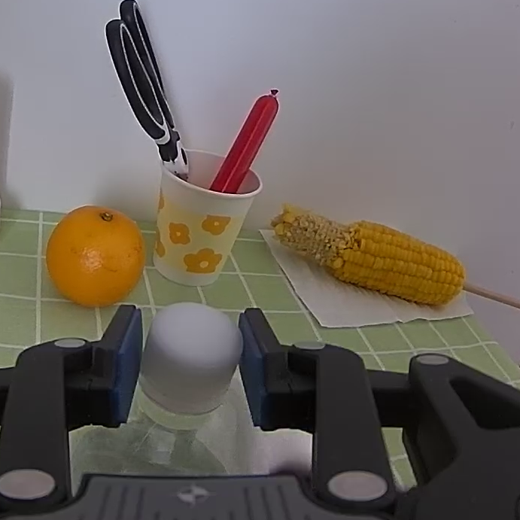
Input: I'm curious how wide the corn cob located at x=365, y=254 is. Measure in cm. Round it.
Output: around 5 centimeters
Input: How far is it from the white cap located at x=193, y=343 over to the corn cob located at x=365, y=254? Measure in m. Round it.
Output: around 0.32 meters
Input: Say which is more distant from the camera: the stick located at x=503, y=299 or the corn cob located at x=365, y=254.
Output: the stick
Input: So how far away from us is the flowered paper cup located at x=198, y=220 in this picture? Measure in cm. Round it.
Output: around 37 centimeters
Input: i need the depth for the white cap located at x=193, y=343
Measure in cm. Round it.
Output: around 13 centimeters
